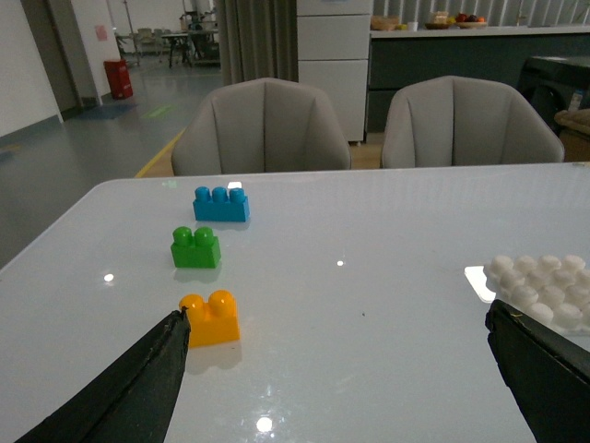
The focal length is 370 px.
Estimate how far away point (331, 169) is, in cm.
97.6
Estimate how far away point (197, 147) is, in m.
1.011
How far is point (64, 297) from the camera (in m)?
0.512
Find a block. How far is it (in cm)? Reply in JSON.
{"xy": [214, 207], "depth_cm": 66.6}
